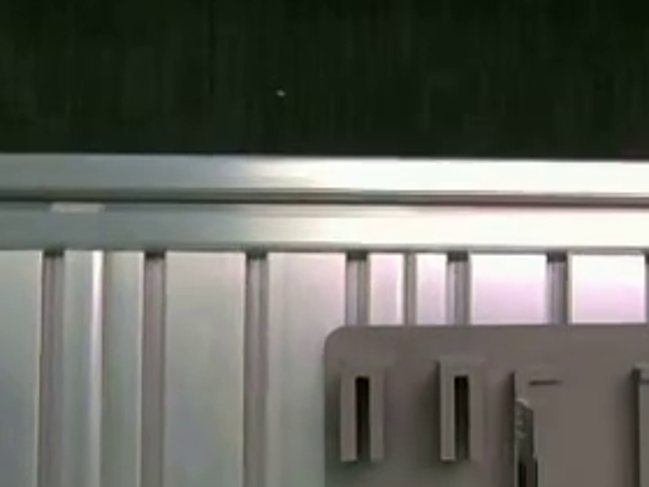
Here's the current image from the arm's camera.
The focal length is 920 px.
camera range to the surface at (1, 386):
374 millimetres
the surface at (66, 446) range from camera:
369 millimetres
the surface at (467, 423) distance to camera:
332 millimetres
